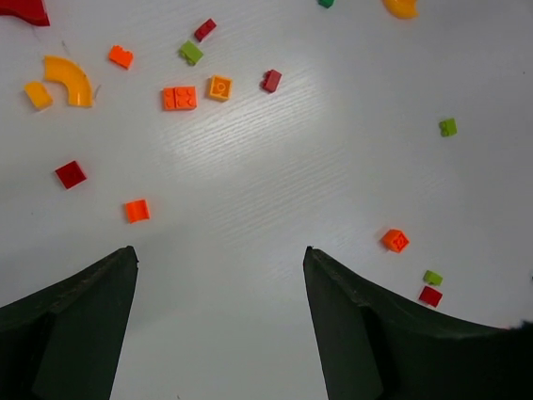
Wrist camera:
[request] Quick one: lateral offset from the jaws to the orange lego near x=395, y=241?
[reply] right 0.161 m
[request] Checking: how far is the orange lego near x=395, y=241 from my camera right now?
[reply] 0.350 m
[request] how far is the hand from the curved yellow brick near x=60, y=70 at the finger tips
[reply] 0.201 m
